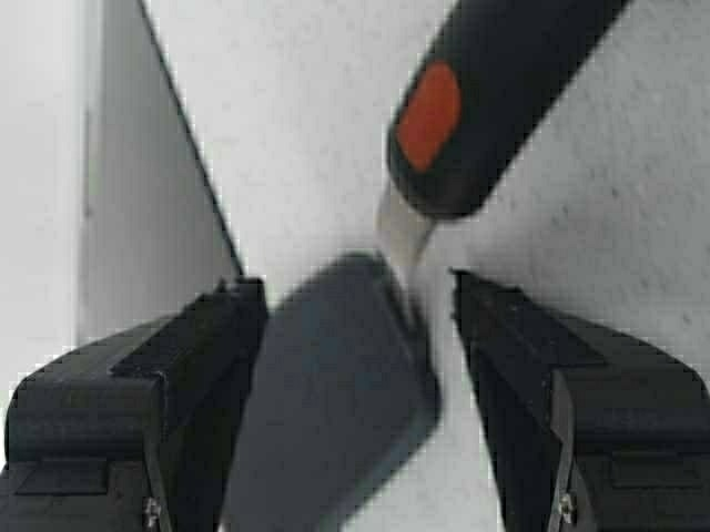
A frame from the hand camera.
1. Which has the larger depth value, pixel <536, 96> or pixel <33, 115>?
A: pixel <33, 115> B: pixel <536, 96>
A
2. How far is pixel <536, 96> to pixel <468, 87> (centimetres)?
1.1 cm
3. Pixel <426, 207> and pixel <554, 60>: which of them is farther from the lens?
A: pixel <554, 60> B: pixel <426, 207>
B
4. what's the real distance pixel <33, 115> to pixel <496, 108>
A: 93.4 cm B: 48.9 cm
B
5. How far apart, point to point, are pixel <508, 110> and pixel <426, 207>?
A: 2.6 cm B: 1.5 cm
A
